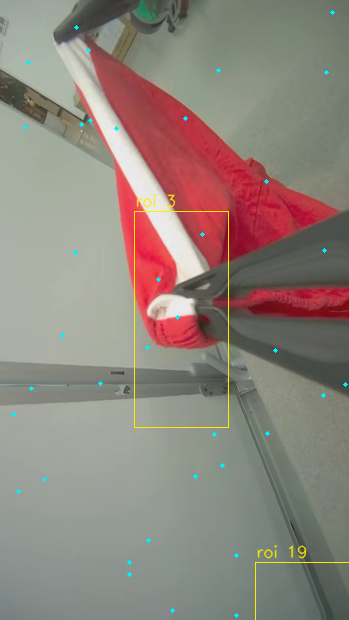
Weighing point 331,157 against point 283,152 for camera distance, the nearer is point 331,157.
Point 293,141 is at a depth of 44.6 cm.
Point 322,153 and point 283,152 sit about 9.0 cm from each other.
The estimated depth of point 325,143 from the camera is 39.2 cm.
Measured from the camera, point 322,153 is 38.9 cm away.
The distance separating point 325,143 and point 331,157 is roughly 4.1 cm.
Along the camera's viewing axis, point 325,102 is 40.3 cm out.
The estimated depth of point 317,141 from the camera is 40.5 cm.
